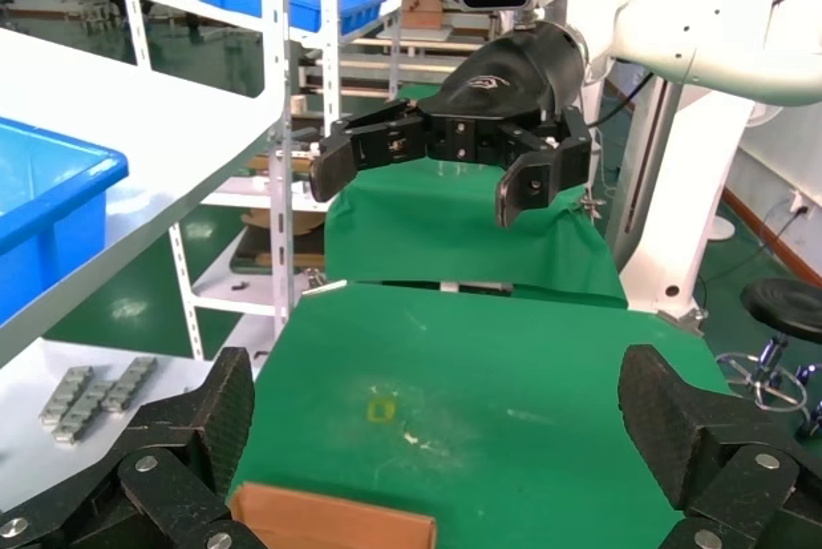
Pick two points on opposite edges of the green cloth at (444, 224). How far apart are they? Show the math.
True span ~ 63.6 cm
Opposite edges: (328, 213), (603, 241)
Span in the image = sqrt((603 - 328)**2 + (241 - 213)**2) = 276 px
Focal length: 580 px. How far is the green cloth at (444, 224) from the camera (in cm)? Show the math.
Depth = focal length * true span / span in the image = 580 * 63.6 / 276 = 133.7 cm
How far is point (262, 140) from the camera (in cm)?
61.7
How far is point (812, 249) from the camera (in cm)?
268.0
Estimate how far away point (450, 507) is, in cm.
56.6
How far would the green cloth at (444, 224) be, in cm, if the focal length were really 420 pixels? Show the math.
Depth = focal length * true span / span in the image = 420 * 63.6 / 276 = 96.8 cm
